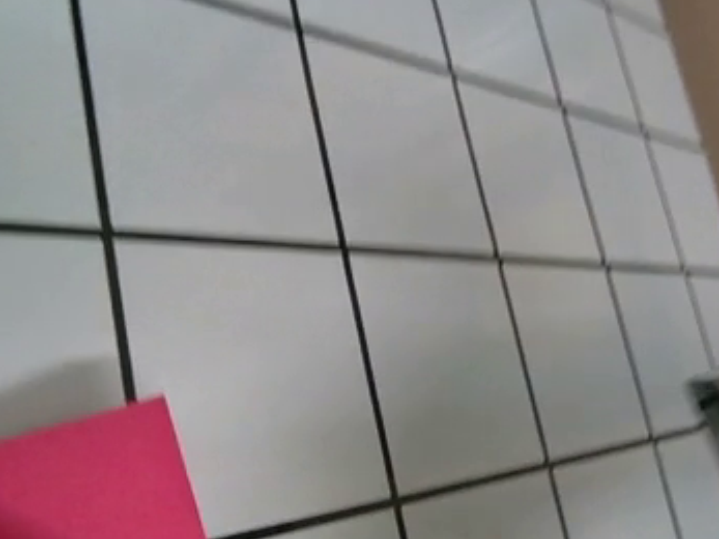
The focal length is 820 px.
In this picture, how far from the camera is the spot at pixel (245, 11)?
=> 13.2 inches.
Depth estimate for the spot at pixel (427, 363), please.
=> 13.3 inches.
What is the distance between the spot at pixel (475, 264) and the spot at pixel (245, 11), measured point to point?
=> 5.9 inches.
Please report how much more distance separates the camera from the spot at pixel (471, 38) than from the spot at pixel (320, 330).
=> 5.5 inches.
From this vantage point, how far off is the spot at pixel (154, 1)?
=> 12.0 inches.
How far back from the lens is the spot at pixel (475, 264)?
=> 15.1 inches.
What distance separates the spot at pixel (154, 1) from the spot at pixel (471, 38)?
=> 7.7 inches.
Looking at this photo, what's the depth of the spot at pixel (628, 104)?
=> 22.0 inches.
